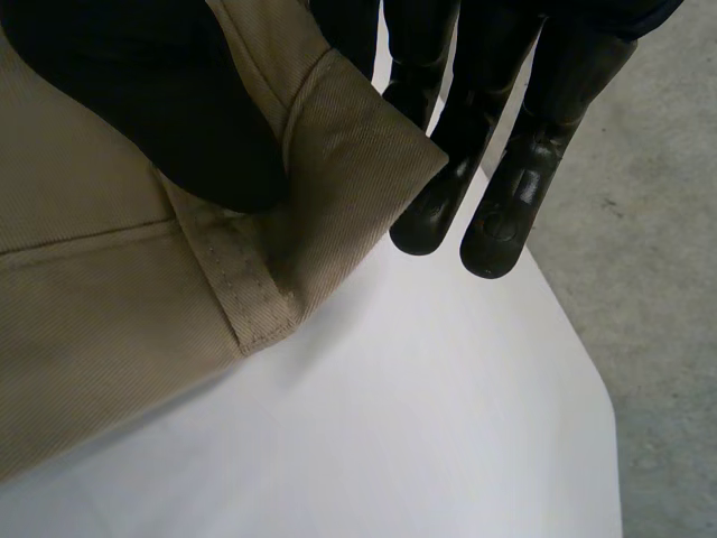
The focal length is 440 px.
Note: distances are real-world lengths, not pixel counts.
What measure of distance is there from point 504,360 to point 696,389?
355 mm

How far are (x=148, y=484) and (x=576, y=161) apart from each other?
541 millimetres

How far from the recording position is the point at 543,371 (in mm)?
413

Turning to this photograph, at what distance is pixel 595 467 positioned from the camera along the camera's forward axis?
422 millimetres

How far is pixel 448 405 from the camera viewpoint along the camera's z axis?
0.852 feet

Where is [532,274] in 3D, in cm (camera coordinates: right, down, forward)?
(21.6, 1.1, 53.4)

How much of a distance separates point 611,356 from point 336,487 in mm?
522

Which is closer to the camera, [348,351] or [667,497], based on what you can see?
[348,351]

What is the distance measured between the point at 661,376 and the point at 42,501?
642mm

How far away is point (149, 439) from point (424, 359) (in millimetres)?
164

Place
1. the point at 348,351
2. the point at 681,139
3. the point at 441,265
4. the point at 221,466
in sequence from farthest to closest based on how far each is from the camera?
1. the point at 681,139
2. the point at 441,265
3. the point at 348,351
4. the point at 221,466

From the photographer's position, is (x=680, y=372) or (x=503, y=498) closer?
(x=503, y=498)

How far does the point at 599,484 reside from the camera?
0.41 metres

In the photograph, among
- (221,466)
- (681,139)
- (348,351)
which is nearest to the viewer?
(221,466)

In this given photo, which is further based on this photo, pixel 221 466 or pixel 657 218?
pixel 657 218

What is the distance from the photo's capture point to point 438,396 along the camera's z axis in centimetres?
25.5

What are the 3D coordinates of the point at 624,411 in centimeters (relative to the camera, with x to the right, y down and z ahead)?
(36.0, 19.5, 58.3)

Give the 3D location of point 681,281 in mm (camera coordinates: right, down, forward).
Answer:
(378, 19, 505)

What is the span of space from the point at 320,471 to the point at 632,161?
0.50m

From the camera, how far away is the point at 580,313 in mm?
570

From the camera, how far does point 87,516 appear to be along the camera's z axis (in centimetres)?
11.2

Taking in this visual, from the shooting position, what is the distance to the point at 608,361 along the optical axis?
57.3cm

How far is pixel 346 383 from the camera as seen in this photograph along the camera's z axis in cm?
20.2
